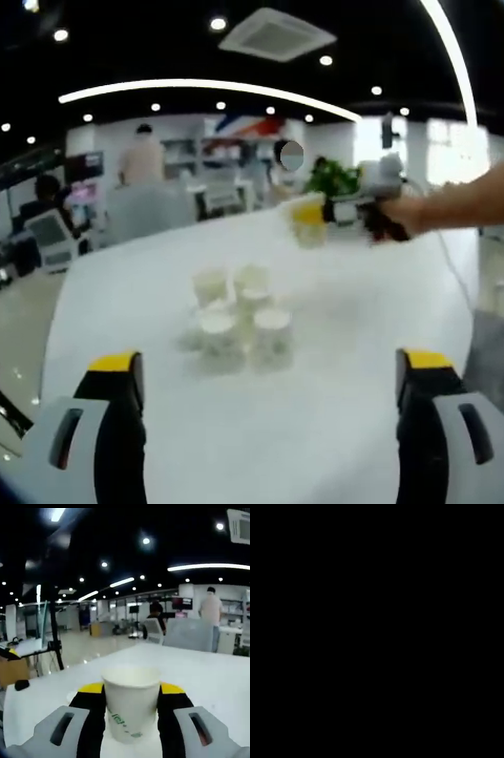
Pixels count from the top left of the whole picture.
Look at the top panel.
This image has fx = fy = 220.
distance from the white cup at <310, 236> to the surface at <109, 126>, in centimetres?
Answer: About 535.4 centimetres apart.
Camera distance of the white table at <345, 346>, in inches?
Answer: The white table at <345, 346> sits about 13.4 inches away.
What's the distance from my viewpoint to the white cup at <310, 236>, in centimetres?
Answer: The depth is 36.1 centimetres.
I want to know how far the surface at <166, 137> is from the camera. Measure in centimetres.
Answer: Looks like 442.3 centimetres.
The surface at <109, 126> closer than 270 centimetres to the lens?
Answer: No
